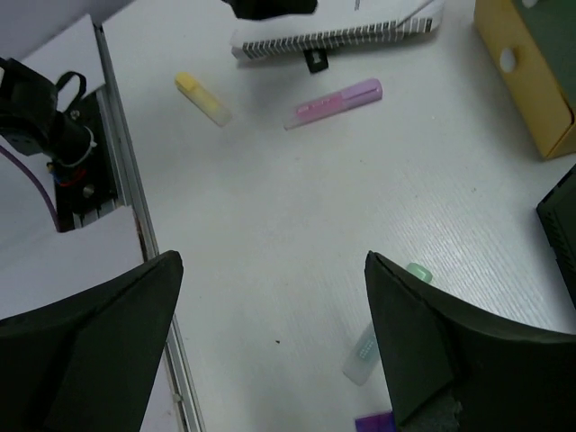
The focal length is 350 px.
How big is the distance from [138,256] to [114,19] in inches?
18.11

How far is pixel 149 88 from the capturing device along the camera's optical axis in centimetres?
53.2

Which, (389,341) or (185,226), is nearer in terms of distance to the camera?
(389,341)

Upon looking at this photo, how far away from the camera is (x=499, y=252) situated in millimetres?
313

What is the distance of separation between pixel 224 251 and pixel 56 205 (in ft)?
0.972

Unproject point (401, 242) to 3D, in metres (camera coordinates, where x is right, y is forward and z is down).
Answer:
(0.111, 0.343, 0.021)

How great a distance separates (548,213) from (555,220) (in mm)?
12

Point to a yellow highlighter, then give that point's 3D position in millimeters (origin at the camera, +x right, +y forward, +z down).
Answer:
(202, 97), at (-115, 473, -166)

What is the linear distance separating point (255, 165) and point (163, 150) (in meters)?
0.146

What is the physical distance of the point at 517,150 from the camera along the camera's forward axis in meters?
0.333

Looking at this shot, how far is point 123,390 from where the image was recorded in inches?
3.90

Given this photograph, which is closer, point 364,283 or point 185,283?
point 364,283

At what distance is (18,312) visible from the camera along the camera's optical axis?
1.575 feet

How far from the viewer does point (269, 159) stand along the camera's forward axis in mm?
422

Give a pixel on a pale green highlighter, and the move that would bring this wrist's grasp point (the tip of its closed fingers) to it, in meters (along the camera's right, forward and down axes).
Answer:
(364, 356), offset (0.075, 0.164, 0.104)

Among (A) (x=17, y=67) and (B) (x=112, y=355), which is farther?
(A) (x=17, y=67)

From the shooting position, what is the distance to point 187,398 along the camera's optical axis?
0.364 meters

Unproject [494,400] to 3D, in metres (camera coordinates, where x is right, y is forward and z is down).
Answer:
(0.036, 0.062, 0.032)

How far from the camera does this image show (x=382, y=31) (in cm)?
38.8
